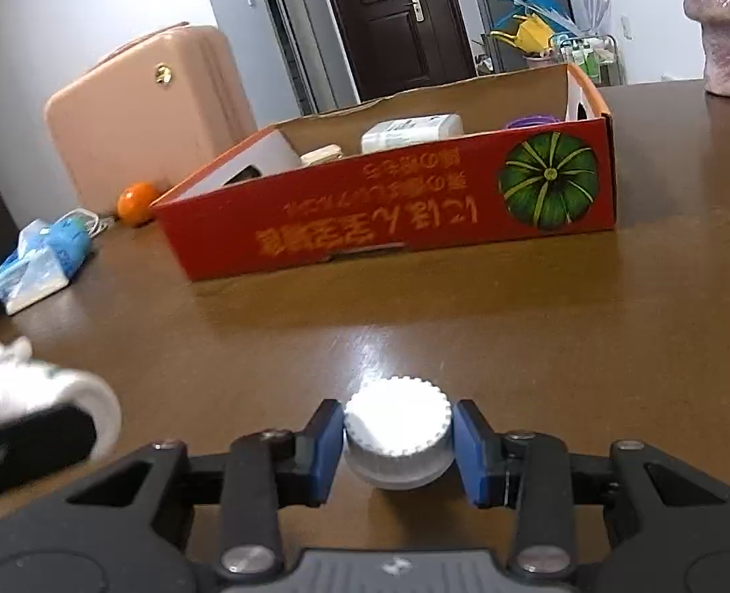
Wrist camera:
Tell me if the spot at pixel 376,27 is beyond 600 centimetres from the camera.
No.
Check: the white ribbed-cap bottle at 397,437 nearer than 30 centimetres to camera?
Yes.
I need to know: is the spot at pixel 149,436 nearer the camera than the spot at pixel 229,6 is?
Yes.
